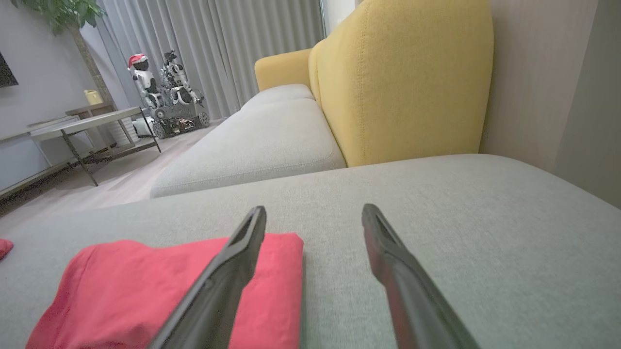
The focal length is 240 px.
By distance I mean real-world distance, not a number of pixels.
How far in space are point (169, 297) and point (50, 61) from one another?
3.69 meters

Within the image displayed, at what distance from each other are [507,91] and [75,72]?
12.933ft

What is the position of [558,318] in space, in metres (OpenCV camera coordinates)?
(0.185, 0.093, 0.168)

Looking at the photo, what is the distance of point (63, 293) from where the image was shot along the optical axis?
0.20m

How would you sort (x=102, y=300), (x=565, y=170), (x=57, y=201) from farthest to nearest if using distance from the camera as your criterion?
(x=57, y=201) > (x=565, y=170) > (x=102, y=300)

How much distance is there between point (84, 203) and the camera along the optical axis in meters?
1.52

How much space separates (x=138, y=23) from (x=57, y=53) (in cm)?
108.8

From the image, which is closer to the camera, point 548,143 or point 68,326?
point 68,326

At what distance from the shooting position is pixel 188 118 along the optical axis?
314.2 cm

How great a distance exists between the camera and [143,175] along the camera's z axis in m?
1.83

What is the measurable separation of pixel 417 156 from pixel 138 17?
13.691 ft

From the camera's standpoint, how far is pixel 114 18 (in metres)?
2.99

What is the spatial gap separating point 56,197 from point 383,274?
2578mm

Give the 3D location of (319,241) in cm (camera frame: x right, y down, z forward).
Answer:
(1.0, 5.4, 27.1)

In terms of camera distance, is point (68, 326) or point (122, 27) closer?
point (68, 326)

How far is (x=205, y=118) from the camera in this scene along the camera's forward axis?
10.668 ft

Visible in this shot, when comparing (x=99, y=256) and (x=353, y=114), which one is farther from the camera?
(x=353, y=114)

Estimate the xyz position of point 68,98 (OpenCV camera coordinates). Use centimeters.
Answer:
(-264.5, -104.6, 248.1)

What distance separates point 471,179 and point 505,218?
0.10 meters

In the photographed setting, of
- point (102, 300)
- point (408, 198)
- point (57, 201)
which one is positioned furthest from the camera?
point (57, 201)

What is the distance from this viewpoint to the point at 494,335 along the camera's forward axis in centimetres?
16.6

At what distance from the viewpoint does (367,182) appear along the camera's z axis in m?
0.39

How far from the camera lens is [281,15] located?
10.216 ft
